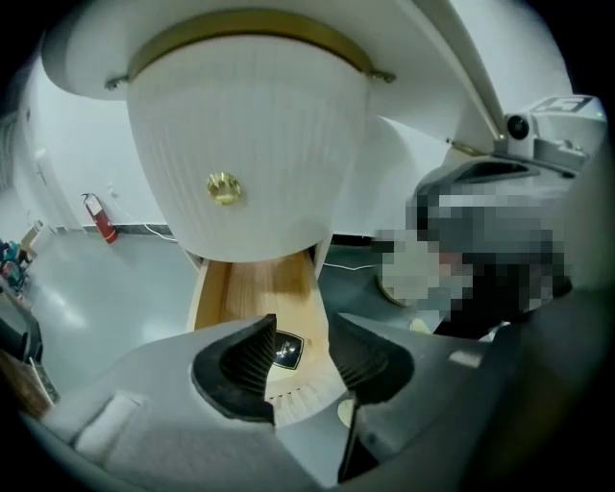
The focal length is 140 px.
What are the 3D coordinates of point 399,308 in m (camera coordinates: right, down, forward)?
(0.477, 0.338, 0.642)

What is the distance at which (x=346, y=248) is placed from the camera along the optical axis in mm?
932

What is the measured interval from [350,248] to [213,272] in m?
0.809

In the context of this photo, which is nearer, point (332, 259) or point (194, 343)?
point (194, 343)

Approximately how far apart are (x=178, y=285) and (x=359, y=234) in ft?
3.692

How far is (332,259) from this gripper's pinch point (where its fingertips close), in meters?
0.761

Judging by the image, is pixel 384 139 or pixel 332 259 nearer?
pixel 384 139

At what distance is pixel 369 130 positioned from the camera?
1.630ft

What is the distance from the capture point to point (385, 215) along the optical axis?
0.800 m

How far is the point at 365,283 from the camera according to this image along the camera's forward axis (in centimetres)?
74.6

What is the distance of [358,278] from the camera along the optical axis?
77.1 centimetres

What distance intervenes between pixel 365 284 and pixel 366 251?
267 millimetres

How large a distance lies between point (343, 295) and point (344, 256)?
0.270 m

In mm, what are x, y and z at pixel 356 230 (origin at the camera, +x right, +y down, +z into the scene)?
(308, -86, 869)

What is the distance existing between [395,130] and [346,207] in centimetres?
44.6

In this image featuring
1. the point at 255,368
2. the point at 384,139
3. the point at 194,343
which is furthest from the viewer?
the point at 384,139

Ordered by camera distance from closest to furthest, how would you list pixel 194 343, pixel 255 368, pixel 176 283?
pixel 194 343 → pixel 255 368 → pixel 176 283

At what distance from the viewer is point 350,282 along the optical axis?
2.466ft

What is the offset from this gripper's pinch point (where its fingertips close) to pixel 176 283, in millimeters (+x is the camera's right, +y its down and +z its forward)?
(-747, 173, 528)

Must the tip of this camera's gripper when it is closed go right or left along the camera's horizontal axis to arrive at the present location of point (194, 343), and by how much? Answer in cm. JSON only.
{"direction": "left", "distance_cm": 6.5}

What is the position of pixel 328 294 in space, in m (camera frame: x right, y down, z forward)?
(0.104, 0.252, 0.694)

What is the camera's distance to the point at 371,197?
72.0 centimetres

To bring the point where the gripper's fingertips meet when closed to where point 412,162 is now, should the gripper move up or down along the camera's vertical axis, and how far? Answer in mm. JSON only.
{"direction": "up", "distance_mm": 461}

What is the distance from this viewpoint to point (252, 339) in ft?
0.256

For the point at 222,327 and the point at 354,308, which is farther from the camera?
the point at 354,308

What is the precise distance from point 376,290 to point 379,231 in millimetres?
383

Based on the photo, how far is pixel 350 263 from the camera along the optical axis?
844 mm
